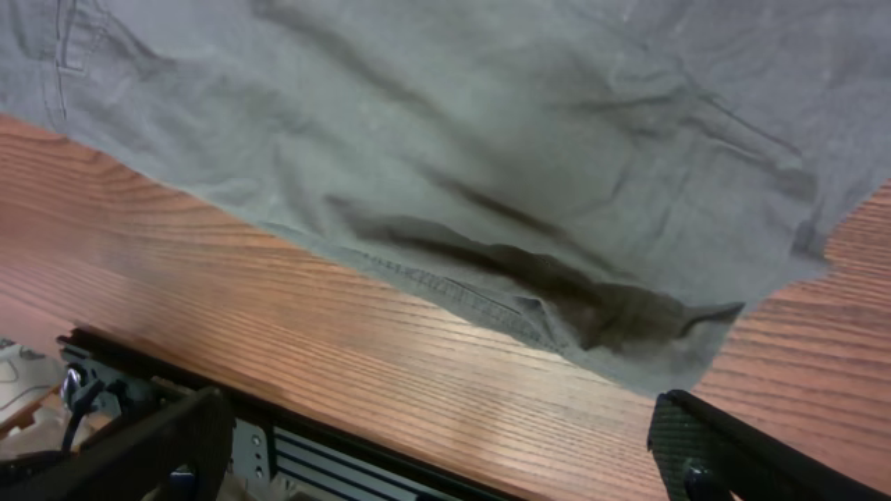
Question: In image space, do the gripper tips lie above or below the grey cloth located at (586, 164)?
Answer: below

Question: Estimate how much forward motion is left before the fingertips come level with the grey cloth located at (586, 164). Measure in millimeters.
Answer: 154 mm

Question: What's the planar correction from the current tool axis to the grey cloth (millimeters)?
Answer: right by 72 mm and up by 15 mm

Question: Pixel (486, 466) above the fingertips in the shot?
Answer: no

